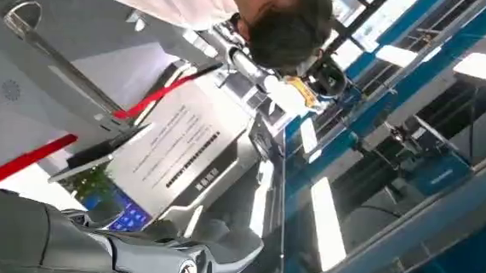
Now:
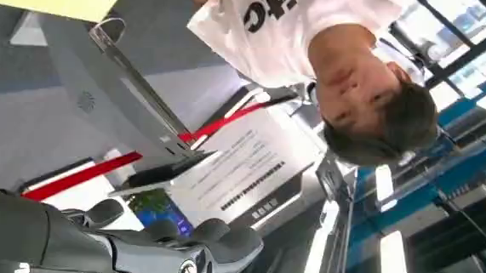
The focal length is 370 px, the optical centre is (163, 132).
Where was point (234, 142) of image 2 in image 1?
[170, 119]
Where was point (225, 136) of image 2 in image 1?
[160, 111]
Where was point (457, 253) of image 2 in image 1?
[373, 187]
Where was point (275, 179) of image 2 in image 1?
[212, 149]
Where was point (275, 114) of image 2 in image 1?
[204, 87]
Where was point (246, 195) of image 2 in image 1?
[188, 168]
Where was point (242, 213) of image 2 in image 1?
[186, 187]
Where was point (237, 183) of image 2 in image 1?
[178, 158]
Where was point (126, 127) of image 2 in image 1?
[58, 111]
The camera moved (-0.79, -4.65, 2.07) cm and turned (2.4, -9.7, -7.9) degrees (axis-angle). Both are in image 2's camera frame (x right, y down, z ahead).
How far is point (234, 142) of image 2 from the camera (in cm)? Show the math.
In image 1: (170, 119)
Lens distortion: small
With the camera's turn undone = (170, 119) rotated by (-2.4, 9.7, 7.9) degrees = (234, 140)
Shift in y = 140 - 142 = -2 px, too small to triangulate
Depth ≈ 813.8 cm
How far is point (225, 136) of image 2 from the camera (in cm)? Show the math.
In image 1: (160, 111)
Lens distortion: small
With the camera's turn undone = (160, 111) rotated by (-2.4, 9.7, 7.9) degrees = (225, 130)
Shift in y = 130 - 136 = -6 px, too small to triangulate
Depth ≈ 817.1 cm
